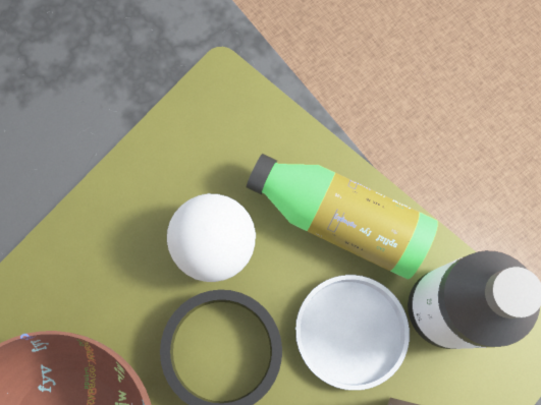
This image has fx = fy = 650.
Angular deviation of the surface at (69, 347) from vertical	27°
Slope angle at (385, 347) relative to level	0°
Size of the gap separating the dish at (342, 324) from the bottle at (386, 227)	1.2 centimeters
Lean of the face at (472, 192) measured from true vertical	90°
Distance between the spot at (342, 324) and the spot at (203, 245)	13.4 centimeters
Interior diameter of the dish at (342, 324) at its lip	8.1 centimeters
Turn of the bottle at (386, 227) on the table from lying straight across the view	26°
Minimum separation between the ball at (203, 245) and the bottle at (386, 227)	1.7 centimeters
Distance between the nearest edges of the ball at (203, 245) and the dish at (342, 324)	5.4 centimeters
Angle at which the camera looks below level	76°
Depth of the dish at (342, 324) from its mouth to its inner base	1.0 centimeters
